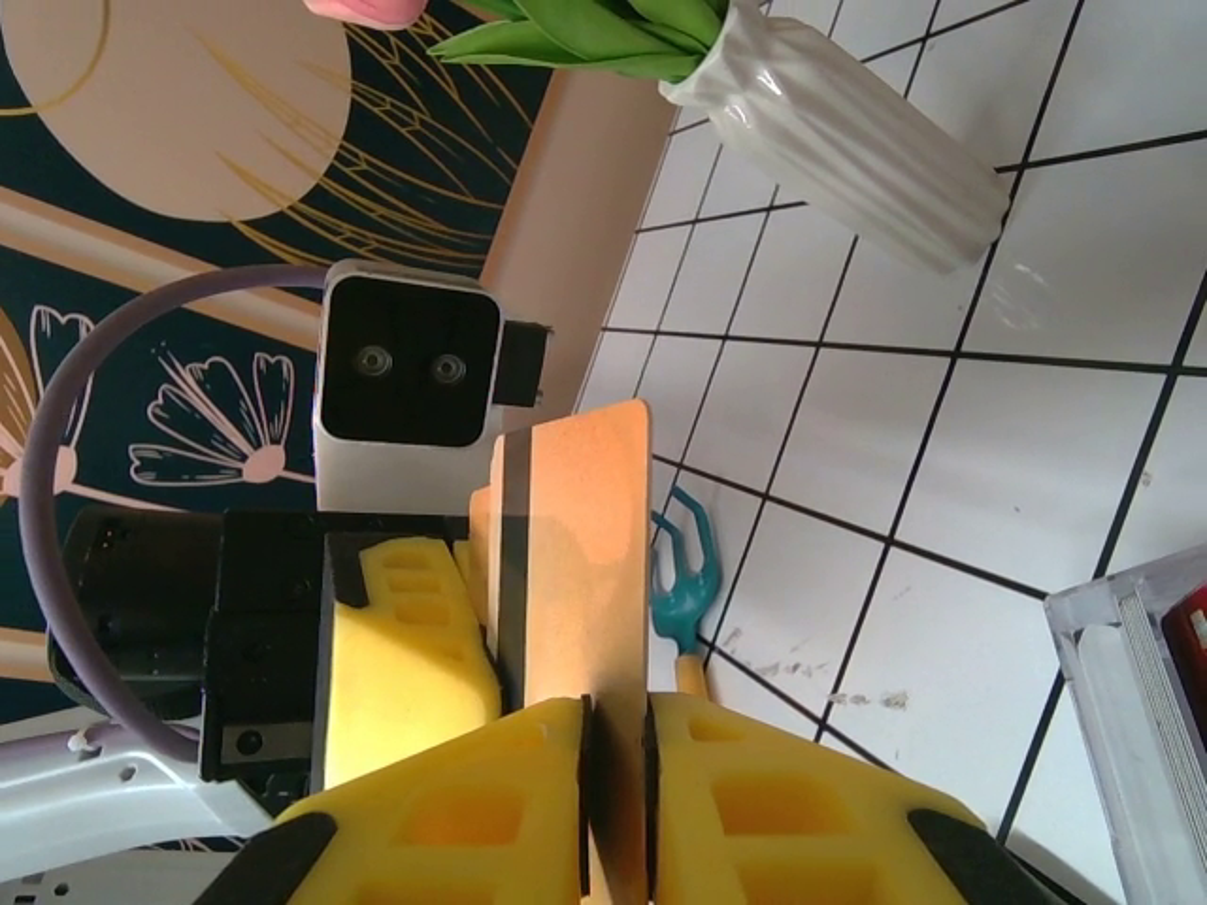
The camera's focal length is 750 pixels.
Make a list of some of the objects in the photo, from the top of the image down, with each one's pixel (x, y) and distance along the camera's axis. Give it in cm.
- white ceramic vase: [777, 93], 30.1 cm
- teal garden fork: [677, 611], 49.0 cm

